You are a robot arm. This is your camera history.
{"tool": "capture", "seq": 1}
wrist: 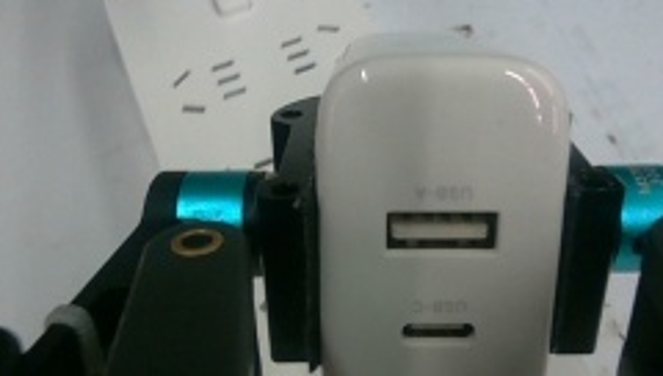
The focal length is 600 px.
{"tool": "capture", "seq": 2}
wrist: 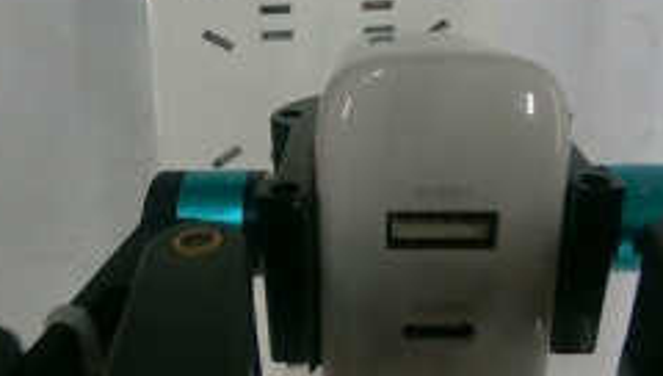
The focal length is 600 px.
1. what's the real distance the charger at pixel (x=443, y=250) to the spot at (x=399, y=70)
2.4 cm
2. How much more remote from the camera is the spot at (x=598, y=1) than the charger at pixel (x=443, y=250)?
10.6 cm
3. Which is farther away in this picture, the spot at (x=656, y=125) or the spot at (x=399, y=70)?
the spot at (x=656, y=125)
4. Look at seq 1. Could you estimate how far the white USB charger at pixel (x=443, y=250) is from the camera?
7.8 cm
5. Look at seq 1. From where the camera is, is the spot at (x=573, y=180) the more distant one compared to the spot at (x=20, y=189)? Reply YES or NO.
NO
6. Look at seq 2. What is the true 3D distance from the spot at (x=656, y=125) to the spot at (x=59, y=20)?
18.3 cm
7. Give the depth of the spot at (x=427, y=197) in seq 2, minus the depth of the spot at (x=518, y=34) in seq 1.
-17.5 cm
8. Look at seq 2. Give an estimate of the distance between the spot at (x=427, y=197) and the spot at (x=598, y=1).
14.3 cm
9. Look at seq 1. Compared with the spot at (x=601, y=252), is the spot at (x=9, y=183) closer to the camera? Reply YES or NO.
NO
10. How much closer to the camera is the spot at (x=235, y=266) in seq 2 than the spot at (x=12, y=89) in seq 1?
17.3 cm
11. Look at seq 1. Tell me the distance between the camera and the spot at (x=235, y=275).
6.8 cm
